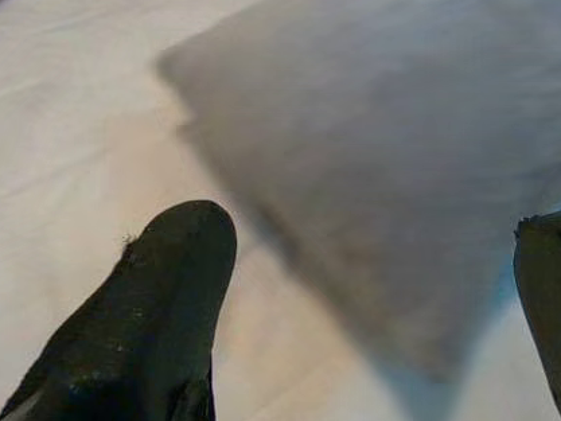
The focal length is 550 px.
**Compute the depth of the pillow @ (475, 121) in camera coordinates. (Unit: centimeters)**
Close to 22.6 centimeters.

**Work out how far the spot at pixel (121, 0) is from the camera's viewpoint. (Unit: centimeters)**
57.4 centimeters.

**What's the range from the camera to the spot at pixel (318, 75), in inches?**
The camera is 10.0 inches from the spot at pixel (318, 75).

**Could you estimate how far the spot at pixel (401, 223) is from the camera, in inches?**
Estimated at 8.8 inches.

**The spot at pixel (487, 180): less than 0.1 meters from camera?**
nope

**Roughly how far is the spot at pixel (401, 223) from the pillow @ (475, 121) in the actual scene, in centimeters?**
Around 5.4 centimeters, point to point.

